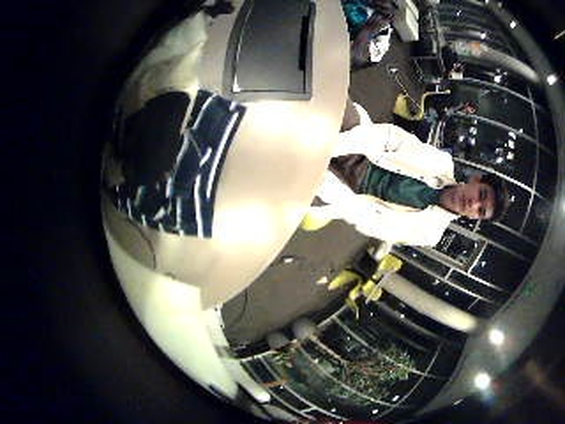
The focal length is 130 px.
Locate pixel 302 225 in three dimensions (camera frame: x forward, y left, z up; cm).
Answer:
(73.9, 21.1, -22.3)

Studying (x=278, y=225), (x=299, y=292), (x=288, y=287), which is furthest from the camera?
(x=299, y=292)

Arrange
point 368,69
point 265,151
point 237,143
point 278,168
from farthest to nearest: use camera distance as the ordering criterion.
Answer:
1. point 368,69
2. point 278,168
3. point 265,151
4. point 237,143

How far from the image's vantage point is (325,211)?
0.64 m

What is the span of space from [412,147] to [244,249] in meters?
0.65

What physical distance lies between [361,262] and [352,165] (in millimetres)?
2994

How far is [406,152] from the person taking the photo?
0.51m

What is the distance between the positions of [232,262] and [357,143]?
51.7 cm

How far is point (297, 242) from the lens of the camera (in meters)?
1.28

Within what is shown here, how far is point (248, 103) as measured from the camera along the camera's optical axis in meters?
0.14

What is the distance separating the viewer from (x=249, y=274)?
0.21 m

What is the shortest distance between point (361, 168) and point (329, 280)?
2321 millimetres

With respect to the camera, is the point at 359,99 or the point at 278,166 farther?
the point at 359,99

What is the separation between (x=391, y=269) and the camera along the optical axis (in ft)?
8.41

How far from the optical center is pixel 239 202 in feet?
0.55

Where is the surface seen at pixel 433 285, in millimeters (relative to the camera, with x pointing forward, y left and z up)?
(2920, -2935, -3064)

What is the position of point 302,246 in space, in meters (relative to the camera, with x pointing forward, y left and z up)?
(1.355, 0.398, -0.655)

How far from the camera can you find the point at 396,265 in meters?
2.56

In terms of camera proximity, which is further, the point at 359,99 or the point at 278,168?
the point at 359,99

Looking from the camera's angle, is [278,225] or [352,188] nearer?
[278,225]

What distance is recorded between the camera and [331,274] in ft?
6.67

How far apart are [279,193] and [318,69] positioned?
0.745 feet

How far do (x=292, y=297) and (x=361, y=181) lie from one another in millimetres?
2063
